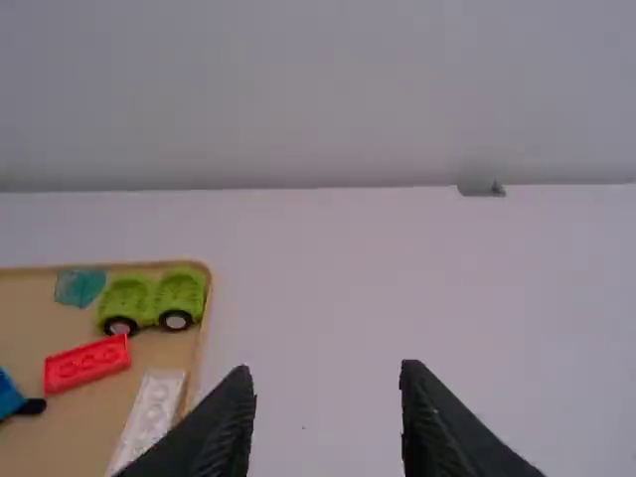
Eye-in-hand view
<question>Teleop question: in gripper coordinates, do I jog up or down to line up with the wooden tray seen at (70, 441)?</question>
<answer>Down.</answer>
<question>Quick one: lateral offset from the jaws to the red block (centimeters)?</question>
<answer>20 cm left.</answer>
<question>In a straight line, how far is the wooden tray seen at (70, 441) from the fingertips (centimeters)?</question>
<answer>Roughly 29 cm.</answer>
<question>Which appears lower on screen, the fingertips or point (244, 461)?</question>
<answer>Point (244, 461).</answer>
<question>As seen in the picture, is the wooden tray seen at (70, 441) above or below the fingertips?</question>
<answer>Below.</answer>
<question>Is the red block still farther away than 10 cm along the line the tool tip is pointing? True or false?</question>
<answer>True.</answer>
